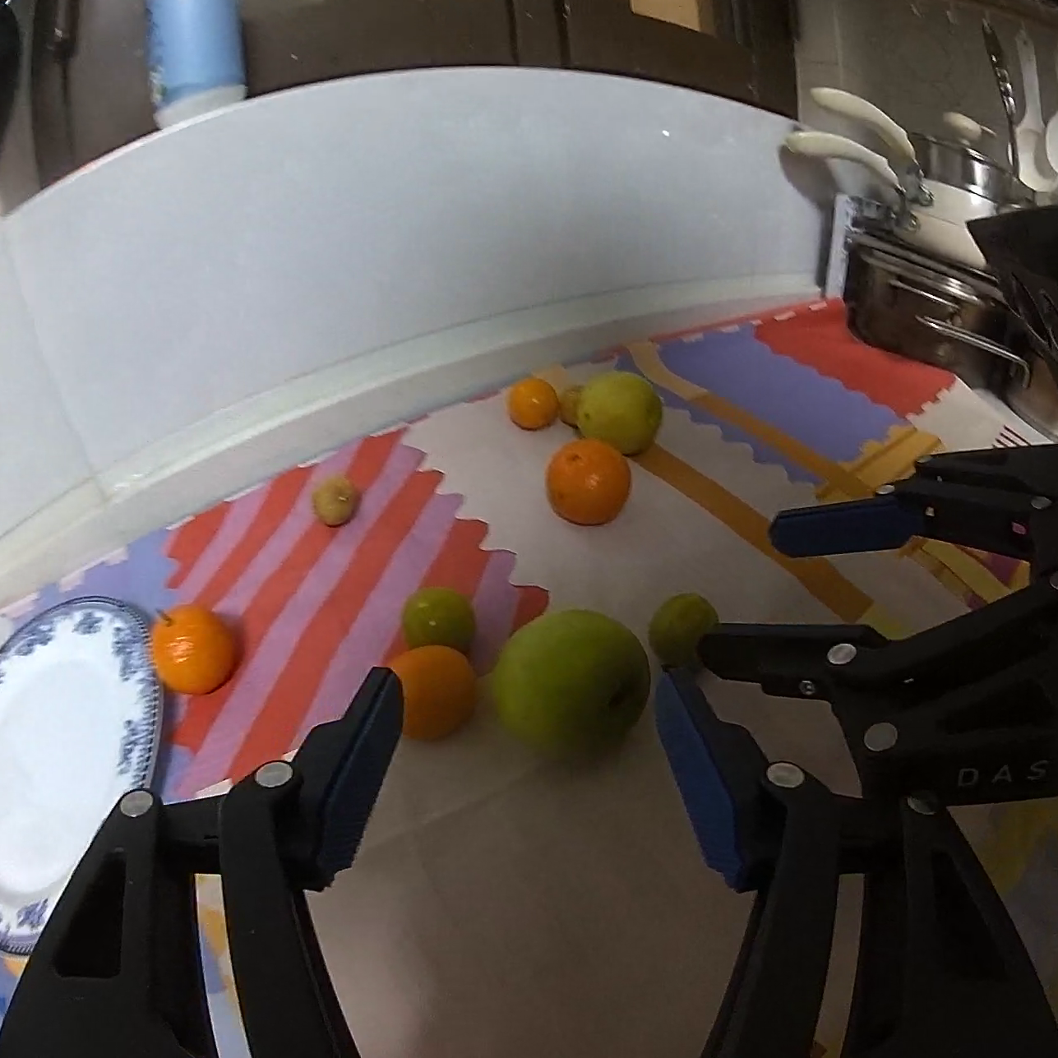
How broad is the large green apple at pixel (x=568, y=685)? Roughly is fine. Approximately 0.05 m
